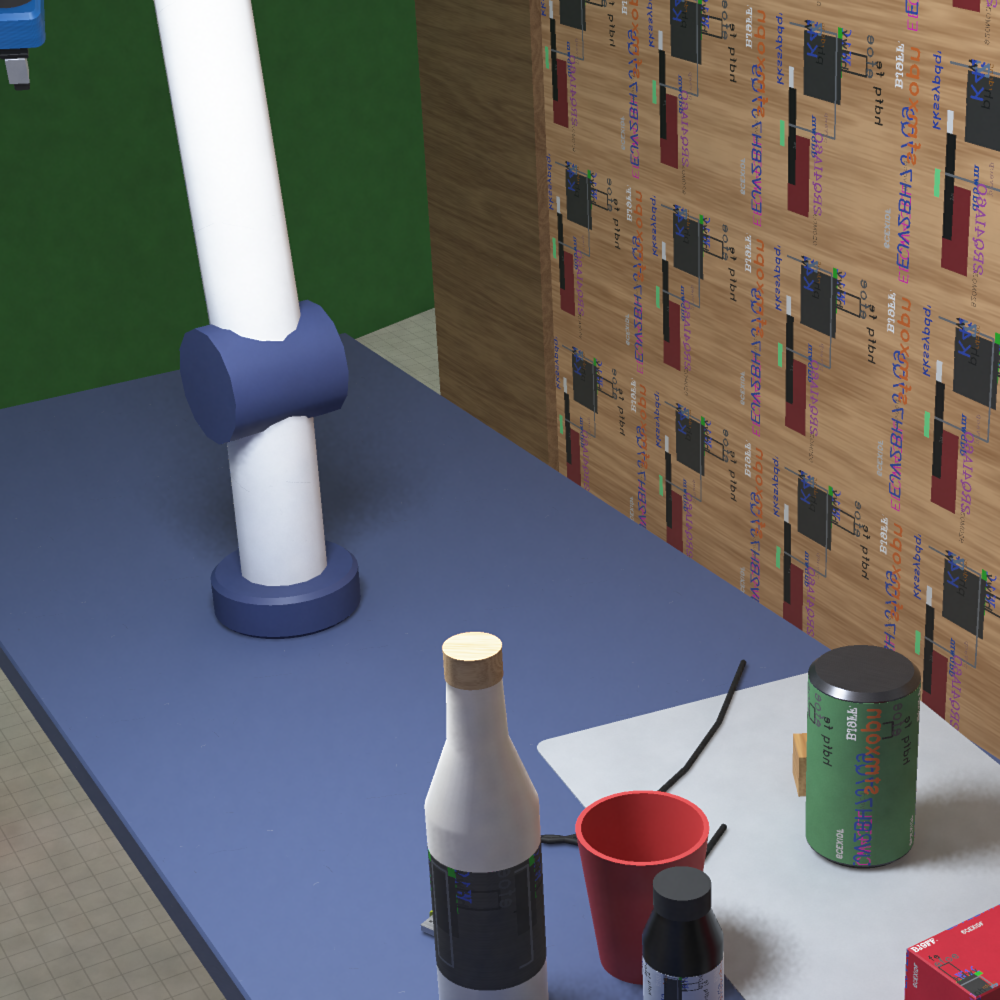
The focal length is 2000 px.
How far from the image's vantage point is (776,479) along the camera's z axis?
1.956 meters

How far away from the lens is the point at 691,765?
1.320 meters

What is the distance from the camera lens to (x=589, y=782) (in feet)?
4.303

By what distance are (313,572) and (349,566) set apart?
3.1 centimetres

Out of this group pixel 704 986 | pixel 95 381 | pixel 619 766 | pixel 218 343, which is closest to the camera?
pixel 704 986

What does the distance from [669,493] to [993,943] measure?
45.70 inches

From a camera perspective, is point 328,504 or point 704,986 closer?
point 704,986

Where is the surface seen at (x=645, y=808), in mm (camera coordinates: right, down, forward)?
(83, 176, 1141)

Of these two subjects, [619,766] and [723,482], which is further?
[723,482]

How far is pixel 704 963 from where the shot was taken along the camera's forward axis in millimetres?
1024

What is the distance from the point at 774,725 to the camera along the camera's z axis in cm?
136.6

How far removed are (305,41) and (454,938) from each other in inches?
139.53

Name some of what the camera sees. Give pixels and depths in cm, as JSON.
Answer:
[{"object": "bottle", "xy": [484, 840], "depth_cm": 102.0}, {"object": "can", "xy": [862, 755], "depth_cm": 117.2}]

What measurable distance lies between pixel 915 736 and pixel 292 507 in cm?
52.8

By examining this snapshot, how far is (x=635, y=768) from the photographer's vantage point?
132.4 centimetres

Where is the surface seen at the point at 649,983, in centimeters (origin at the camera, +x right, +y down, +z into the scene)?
(7.8, 25.1, 103.9)

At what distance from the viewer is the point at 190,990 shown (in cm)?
250.1

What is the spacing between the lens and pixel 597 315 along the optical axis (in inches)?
86.41
